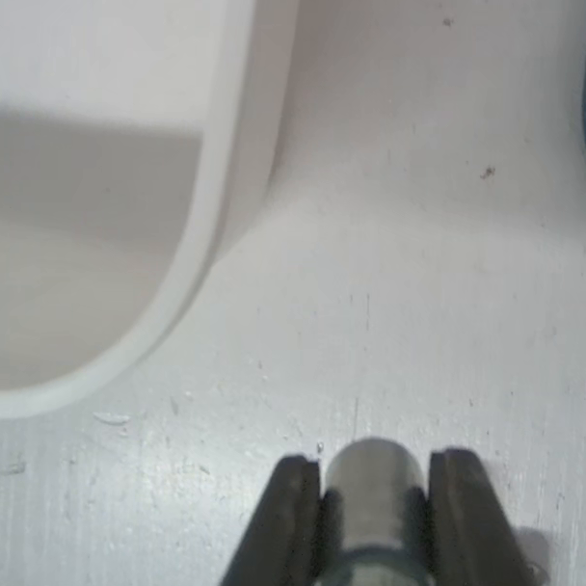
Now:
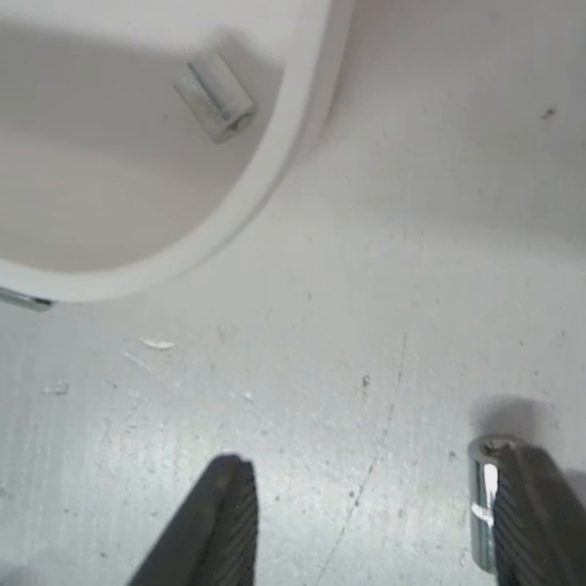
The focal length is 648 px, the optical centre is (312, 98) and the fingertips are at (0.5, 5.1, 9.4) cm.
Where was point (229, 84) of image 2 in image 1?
[165, 156]
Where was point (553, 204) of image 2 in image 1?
[497, 267]
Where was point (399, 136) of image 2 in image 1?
[340, 199]
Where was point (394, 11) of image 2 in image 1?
[330, 67]
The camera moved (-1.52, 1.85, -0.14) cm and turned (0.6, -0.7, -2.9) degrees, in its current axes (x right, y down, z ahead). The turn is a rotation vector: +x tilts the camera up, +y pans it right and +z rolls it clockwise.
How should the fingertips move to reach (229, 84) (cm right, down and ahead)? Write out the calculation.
Same point in image 1: (165, 156)
Lens distortion: small
Without the rotation = (165, 156) rotated by (-0.6, 0.7, 2.9) degrees = (170, 155)
Shift in y = 155 - 84 = 71 px
Pixels from centre = 155 - 98 = 57 px
Depth = (focal length * move down - pixels from centre * move ahead) / shift = (648 * 1.85 - 57 * (-0.14)) / 71 = (1198.8 - (-7.98)) / 71 = 1206.78 / 71 = 17.0 cm
Right of the camera = (x - centre x) * depth / focal length = (229 - 312) * 17.0 / 648 = -2.2 cm
Down from the camera = (y - centre y) * depth / focal length = (84 - 98) * 17.0 / 648 = -0.4 cm
From the fingertips = (right, down, depth) - fingertips = (-2.2, -0.4, 17.0) - (0.5, 5.1, 9.4) = (-2.7, -5.5, 7.6) cm
Between the fingers? no
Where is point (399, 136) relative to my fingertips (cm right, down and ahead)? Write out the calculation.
Same point in image 1: (340, 199)
Lens distortion: small
Without the rotation = (340, 199) rotated by (-0.6, 0.7, 2.9) degrees = (343, 208)
Shift in y = 208 - 136 = 72 px
Pixels from centre = 208 - 98 = 110 px
Depth = (focal length * move down - pixels from centre * move ahead) / shift = (648 * 1.85 - 110 * (-0.14)) / 72 = (1198.8 - (-15.4)) / 72 = 1214.2 / 72 = 16.9 cm
Right of the camera = (x - centre x) * depth / focal length = (399 - 312) * 16.9 / 648 = 2.3 cm
Down from the camera = (y - centre y) * depth / focal length = (136 - 98) * 16.9 / 648 = 1.0 cm
From the fingertips = (right, down, depth) - fingertips = (2.3, 1.0, 16.9) - (0.5, 5.1, 9.4) = (1.8, -4.1, 7.5) cm
Between the fingers? no
